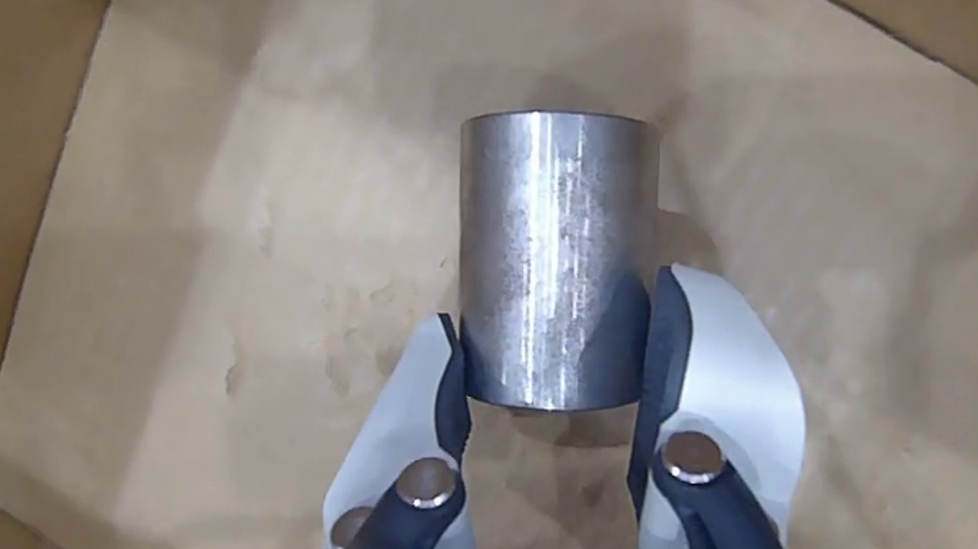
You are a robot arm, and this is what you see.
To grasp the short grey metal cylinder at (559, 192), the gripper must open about 3.4 cm.
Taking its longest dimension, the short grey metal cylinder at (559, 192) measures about 4.9 cm.
